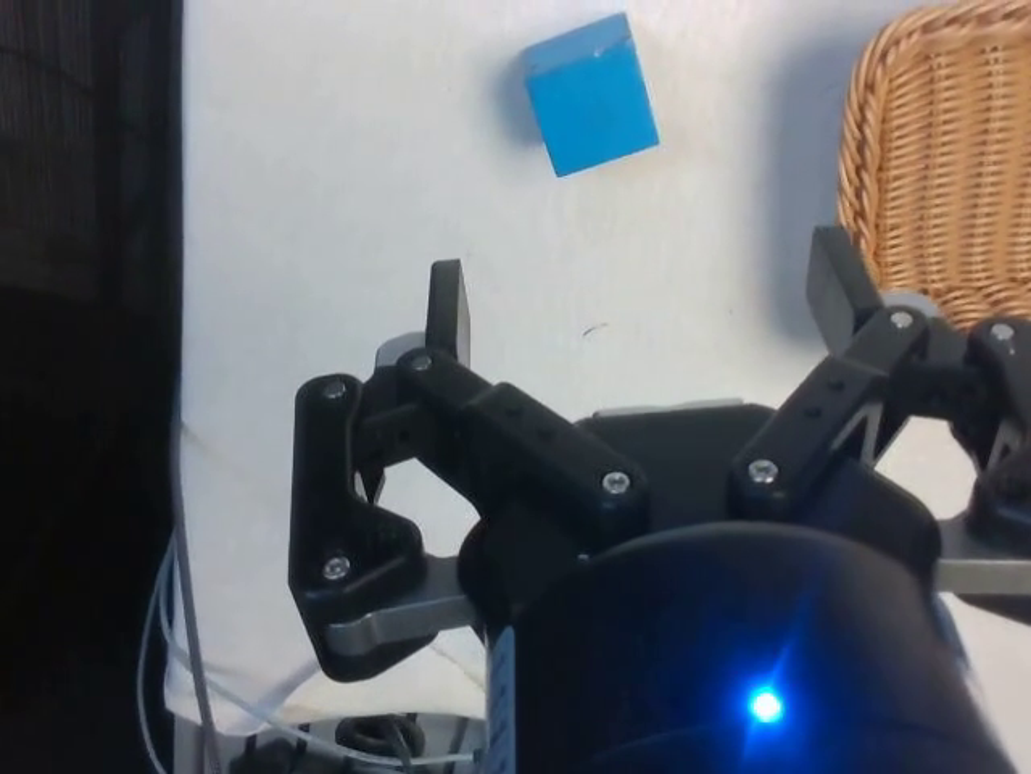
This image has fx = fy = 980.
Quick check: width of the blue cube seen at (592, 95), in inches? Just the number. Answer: 2.0
